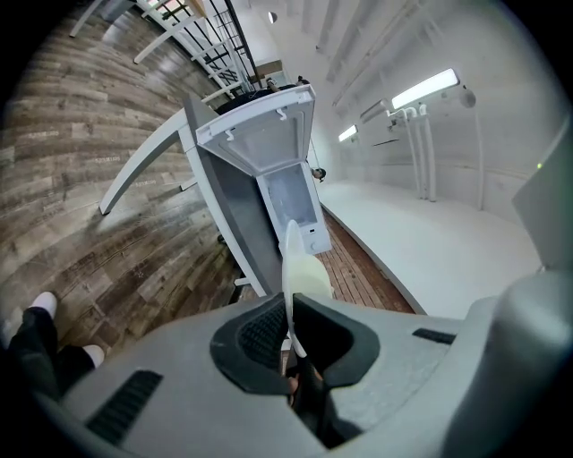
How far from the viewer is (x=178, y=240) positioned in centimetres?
86.5

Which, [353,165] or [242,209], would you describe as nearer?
[242,209]

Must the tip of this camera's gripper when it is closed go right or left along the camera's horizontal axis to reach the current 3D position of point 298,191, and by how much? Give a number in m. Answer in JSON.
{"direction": "right", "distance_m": 0.041}

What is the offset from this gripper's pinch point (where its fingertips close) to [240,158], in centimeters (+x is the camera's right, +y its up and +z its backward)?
(-14.6, 25.2, -25.1)

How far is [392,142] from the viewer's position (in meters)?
2.19

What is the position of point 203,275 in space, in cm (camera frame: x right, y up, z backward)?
(-71.3, -41.4, -100.6)

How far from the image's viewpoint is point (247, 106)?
198mm

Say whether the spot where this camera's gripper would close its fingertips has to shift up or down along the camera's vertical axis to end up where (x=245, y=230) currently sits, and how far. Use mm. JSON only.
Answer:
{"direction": "up", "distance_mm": 42}

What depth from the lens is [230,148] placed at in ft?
0.94

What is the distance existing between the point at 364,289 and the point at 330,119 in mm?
5919

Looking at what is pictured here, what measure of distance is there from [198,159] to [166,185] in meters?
0.94

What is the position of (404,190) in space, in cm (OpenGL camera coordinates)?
(225.2, 70.5, -210.0)

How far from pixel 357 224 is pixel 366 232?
0.22 meters

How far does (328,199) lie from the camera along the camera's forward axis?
309.3 centimetres

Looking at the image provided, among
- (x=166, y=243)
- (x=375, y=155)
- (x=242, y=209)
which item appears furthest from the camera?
(x=375, y=155)

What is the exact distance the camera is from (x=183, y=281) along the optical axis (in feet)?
2.58

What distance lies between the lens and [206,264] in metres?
1.08

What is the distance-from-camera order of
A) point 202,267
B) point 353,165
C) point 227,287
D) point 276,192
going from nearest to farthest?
point 276,192 < point 202,267 < point 227,287 < point 353,165

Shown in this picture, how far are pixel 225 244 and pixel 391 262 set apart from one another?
1616mm

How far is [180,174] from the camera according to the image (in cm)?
101.6

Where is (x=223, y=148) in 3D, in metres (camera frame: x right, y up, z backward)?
(-0.150, 0.183, -0.273)

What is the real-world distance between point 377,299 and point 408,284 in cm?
24.5

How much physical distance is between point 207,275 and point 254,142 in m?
1.16

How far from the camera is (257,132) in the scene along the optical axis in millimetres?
264

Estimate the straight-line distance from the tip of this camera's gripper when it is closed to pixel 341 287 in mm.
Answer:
1097

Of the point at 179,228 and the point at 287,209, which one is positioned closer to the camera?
the point at 287,209

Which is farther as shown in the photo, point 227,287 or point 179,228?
point 227,287
